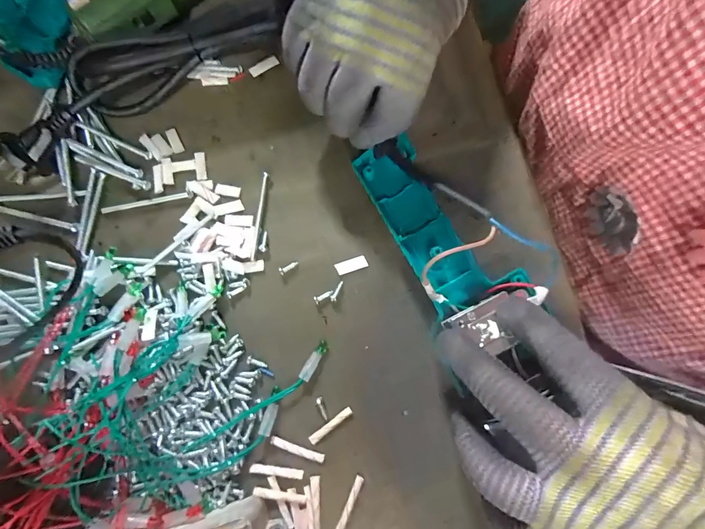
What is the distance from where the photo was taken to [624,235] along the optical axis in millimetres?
191

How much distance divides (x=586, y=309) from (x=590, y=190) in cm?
7.9

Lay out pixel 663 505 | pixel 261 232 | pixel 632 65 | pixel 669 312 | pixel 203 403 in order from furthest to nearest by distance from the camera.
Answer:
1. pixel 261 232
2. pixel 203 403
3. pixel 669 312
4. pixel 632 65
5. pixel 663 505

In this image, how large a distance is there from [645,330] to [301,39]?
24.7 centimetres

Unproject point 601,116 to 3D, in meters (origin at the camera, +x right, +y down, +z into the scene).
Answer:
(0.117, -0.069, 0.173)

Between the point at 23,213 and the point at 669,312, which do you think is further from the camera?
the point at 23,213

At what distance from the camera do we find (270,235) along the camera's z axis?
0.801 feet

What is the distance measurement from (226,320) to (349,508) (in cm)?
13.1

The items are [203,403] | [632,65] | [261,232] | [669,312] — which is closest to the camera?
[632,65]

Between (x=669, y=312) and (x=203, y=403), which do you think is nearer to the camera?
(x=669, y=312)

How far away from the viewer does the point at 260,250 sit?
0.242 m

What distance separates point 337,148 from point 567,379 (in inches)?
7.69

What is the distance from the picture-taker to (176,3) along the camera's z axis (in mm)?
256

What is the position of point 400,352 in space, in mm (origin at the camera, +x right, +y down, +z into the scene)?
(30, 55, 231)

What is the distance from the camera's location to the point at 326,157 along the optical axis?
25.8 centimetres

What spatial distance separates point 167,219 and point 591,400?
0.259 metres

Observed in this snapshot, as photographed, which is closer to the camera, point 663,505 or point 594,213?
point 663,505

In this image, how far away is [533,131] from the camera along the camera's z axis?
0.225 metres

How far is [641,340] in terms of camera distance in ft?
0.685

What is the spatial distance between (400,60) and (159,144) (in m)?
0.176

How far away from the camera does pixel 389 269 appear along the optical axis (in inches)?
9.36

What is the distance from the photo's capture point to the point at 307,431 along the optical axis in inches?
8.67

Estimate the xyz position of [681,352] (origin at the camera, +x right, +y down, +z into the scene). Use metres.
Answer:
(0.171, 0.045, 0.191)
